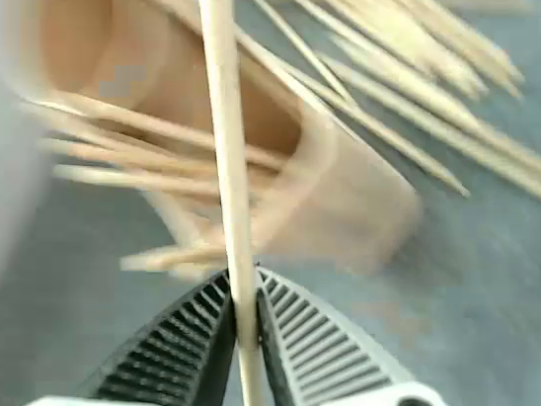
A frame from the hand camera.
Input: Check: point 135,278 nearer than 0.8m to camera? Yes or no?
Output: Yes
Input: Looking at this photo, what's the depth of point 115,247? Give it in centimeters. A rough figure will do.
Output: About 45cm
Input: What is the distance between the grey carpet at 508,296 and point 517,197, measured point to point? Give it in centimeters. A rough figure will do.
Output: About 6cm
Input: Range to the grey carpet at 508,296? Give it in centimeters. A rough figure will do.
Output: About 26cm
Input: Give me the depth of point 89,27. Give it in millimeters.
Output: About 217mm
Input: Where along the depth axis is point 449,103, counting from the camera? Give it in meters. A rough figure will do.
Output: About 0.29m
